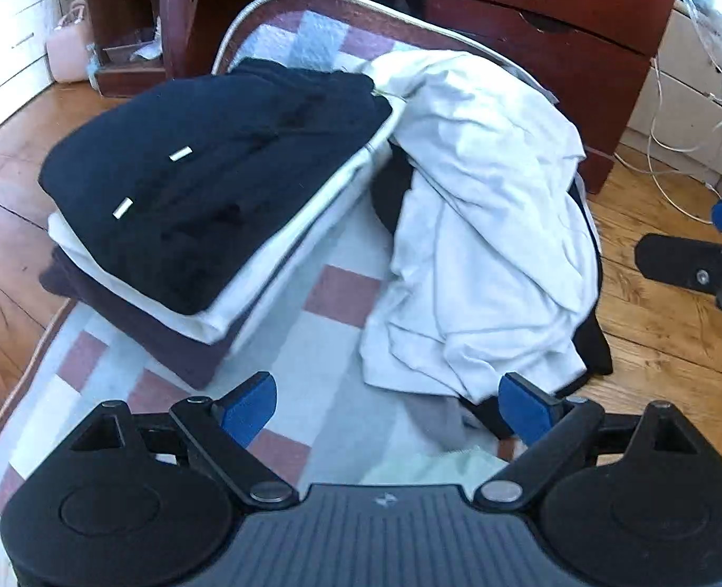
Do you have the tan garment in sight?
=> No
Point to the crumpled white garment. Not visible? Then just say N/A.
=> (485, 213)
